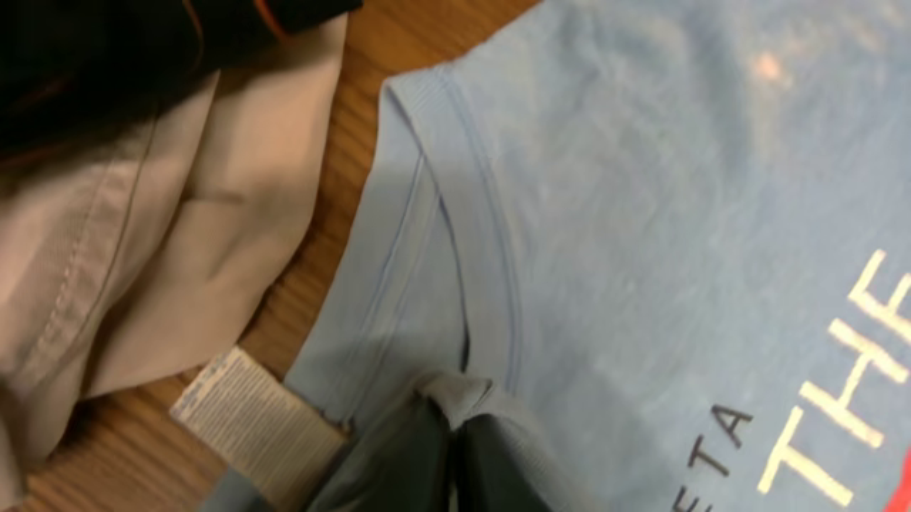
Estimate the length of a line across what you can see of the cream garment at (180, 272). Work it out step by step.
Real size ~ 6.0 cm
Opposite edges: (87, 147), (232, 343)
Size in pixels = sqrt((232 - 87)**2 + (343 - 147)**2) = 244 px
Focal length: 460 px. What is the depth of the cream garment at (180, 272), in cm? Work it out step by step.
Distance from the camera = focal length * real size / size in pixels = 460 * 6.0 / 244 = 11.3 cm
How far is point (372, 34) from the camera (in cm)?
15.9
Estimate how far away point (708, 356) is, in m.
0.157
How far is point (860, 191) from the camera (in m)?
0.173
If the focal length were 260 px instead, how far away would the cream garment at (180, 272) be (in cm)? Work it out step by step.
Distance from the camera = focal length * real size / size in pixels = 260 * 6.0 / 244 = 6.4 cm
